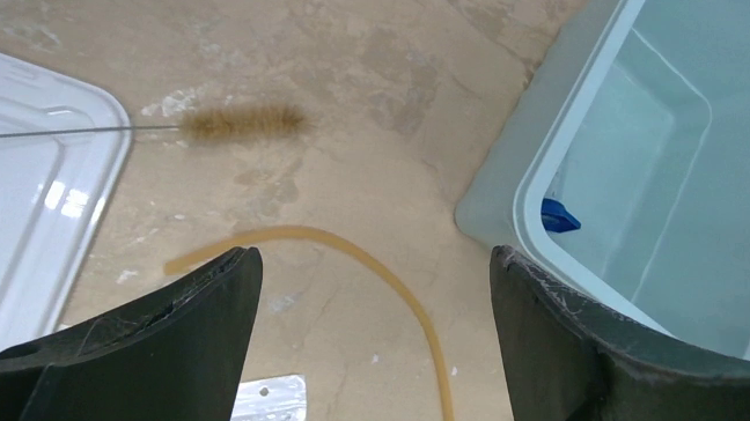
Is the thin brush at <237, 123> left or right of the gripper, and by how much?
Left: 11 cm

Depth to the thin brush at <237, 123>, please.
~37 cm

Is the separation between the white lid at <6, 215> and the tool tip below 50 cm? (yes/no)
Yes

